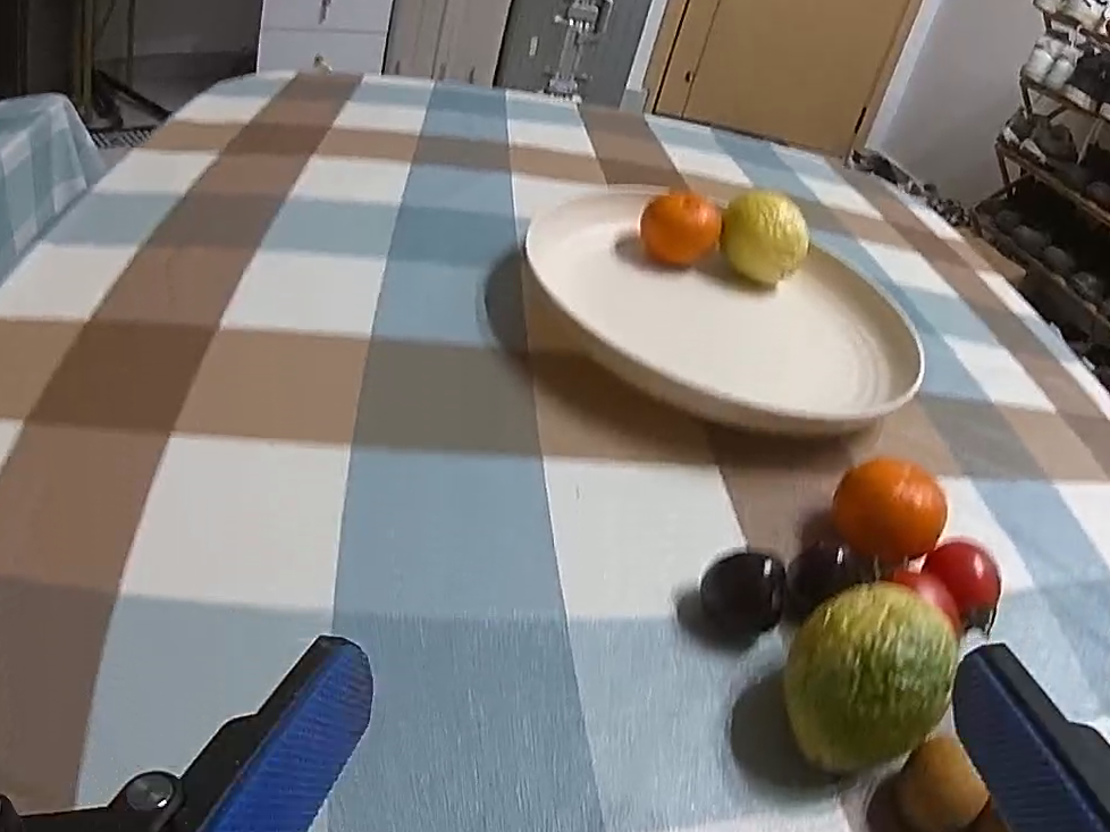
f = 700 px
If this photo is mirrored horizontally, which side of the green fruit at [871, 670] will the orange at [681, 224] be on, right or left?
=> right
To help a person at the camera spot the orange at [681, 224], should I tell them it's left or right of the green fruit at [871, 670]?
=> left
Sorting by position in the frame with the lowest in the image listed first, which of the orange at [681, 224] or the green fruit at [871, 670] comes first?
=> the green fruit
Scanning sideways across the image, starting from which edge, left or right, would the cream plate at [807, 356] turn up later?
=> left
